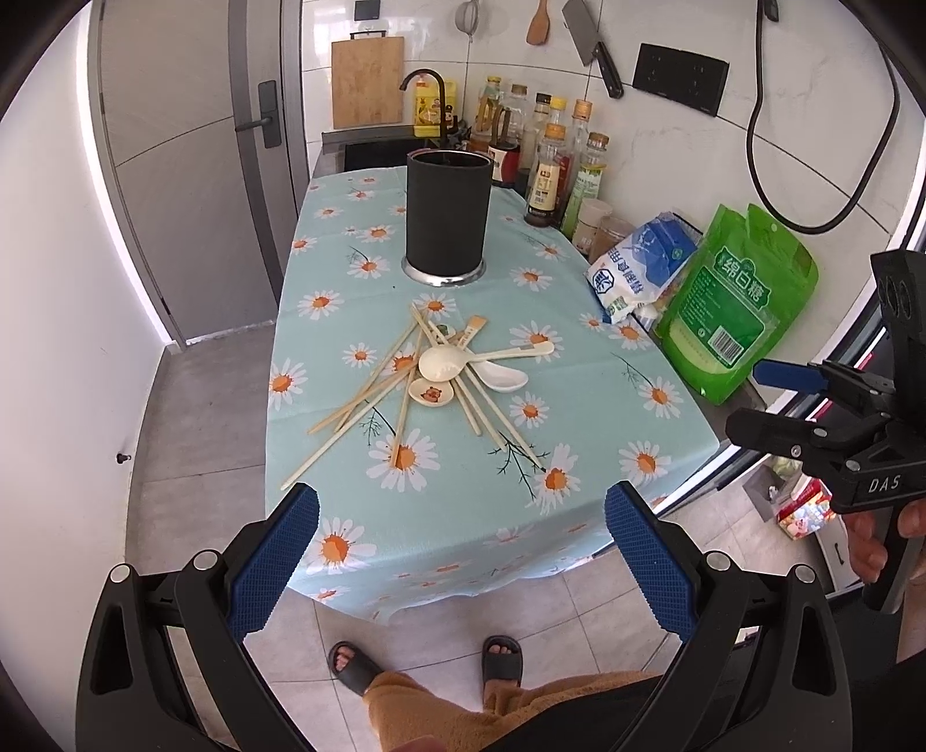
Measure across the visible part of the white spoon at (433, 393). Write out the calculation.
Actual size ≈ 4.4 cm
Endpoints: (408, 390), (453, 397)
Apparent size = √((453 − 408)² + (397 − 390)²) = 46 px
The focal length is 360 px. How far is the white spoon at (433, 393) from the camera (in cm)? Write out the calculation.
Distance = focal length × actual size ÷ apparent size = 360 × 4.4 ÷ 46 = 34.4 cm
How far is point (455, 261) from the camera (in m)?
0.45
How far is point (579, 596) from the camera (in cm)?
99.5
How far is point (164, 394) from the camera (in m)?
1.30
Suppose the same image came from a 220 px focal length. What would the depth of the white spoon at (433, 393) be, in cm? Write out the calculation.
Distance = focal length × actual size ÷ apparent size = 220 × 4.4 ÷ 46 = 21.0 cm
